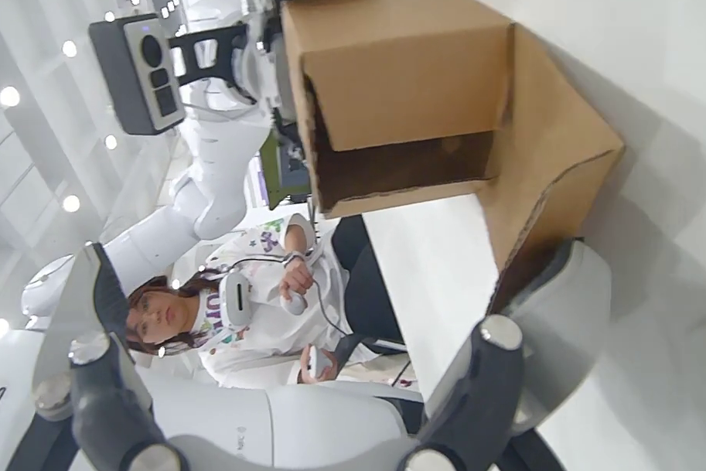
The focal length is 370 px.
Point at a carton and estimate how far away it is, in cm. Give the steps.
Pixel: (421, 93)
Edge pixels: (380, 208), (492, 10)
Size in the image = √((492 - 380)² + (208 - 10)²) = 227 px
True size ≈ 9.1 cm
Depth = focal length × true size / size in the image = 370 × 9.1 / 227 = 14.8 cm
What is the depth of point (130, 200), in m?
6.343
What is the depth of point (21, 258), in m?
4.520
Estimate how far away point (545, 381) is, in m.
0.073
